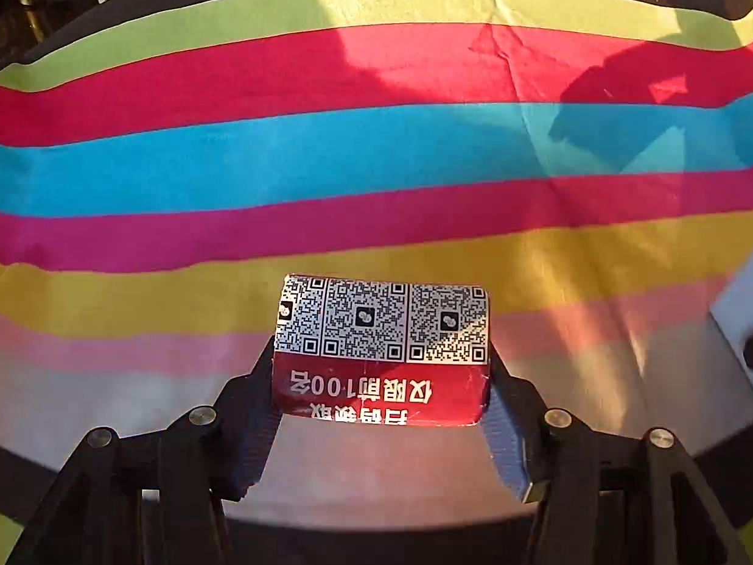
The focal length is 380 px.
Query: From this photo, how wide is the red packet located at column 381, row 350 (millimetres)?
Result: 39 mm.
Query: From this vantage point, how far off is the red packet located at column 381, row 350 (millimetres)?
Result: 95 mm.
